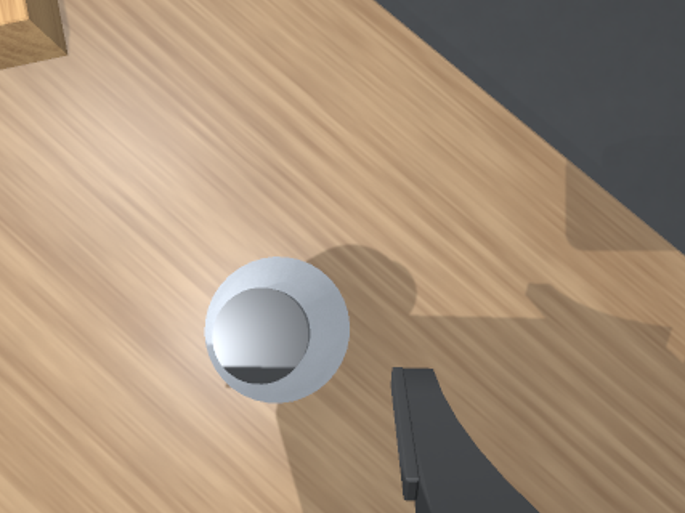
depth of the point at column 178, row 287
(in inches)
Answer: 13.4 in
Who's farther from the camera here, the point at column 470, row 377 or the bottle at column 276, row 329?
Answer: the point at column 470, row 377
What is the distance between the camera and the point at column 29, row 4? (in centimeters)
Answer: 31.2 cm
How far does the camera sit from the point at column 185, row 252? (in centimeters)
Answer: 34.2 cm
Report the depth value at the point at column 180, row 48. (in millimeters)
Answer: 353 mm
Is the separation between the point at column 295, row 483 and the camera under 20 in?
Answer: yes
